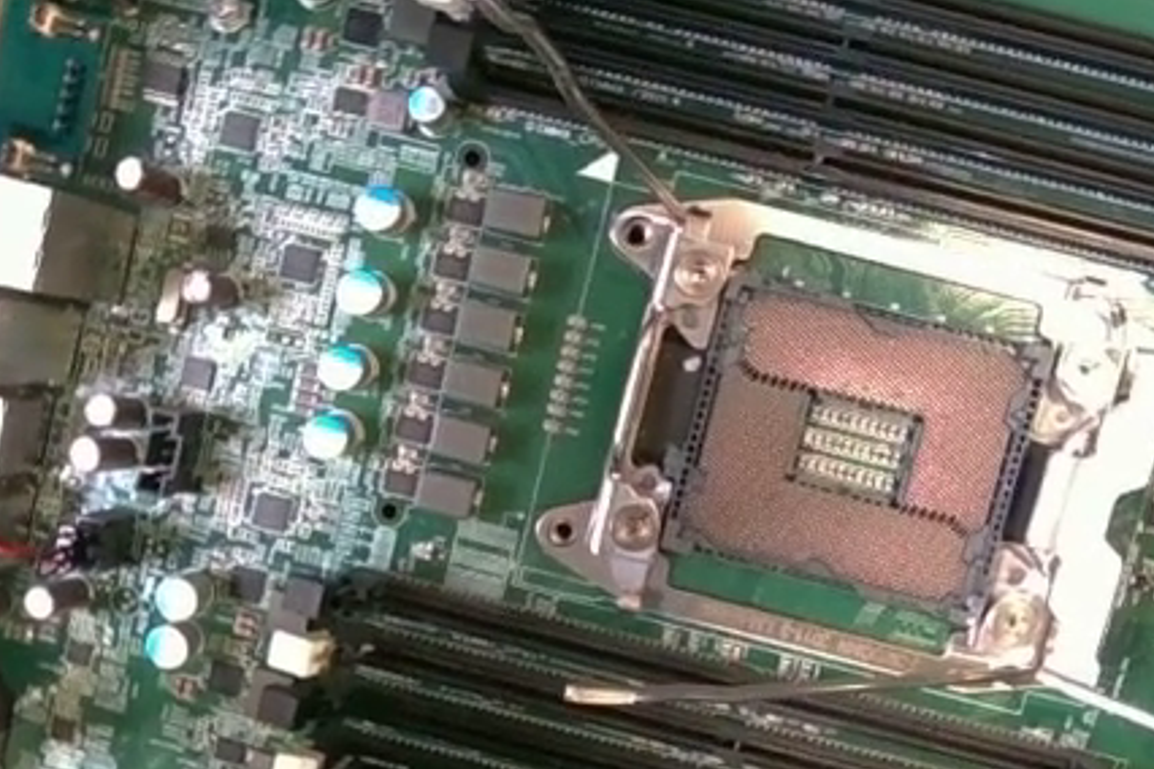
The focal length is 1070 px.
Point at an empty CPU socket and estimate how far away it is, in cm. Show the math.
Position in the image: (854, 442)
Edges: (696, 409), (1013, 483)
Size in pixels = √((1013 − 696)² + (483 − 409)²) = 326 px
True size ≈ 5.8 cm
Depth = focal length × true size ÷ size in pixels = 1070 × 5.8 ÷ 326 = 19.0 cm
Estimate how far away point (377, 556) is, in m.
0.201
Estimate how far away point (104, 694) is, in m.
0.205
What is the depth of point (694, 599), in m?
0.197
